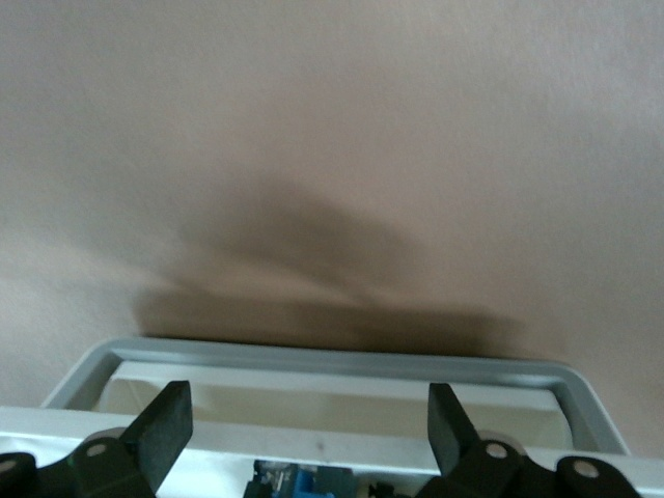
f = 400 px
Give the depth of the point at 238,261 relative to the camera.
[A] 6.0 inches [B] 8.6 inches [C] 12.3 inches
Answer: [B]
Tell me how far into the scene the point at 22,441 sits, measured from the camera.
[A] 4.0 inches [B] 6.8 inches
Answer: [B]
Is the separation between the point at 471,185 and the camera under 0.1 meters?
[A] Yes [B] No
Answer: [B]
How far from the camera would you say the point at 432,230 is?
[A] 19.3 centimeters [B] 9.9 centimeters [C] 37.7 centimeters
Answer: [A]
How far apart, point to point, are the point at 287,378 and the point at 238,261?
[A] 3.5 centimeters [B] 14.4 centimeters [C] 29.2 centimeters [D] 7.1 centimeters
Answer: [D]
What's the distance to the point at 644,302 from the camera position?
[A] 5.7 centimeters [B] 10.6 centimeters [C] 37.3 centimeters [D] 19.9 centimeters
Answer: [D]
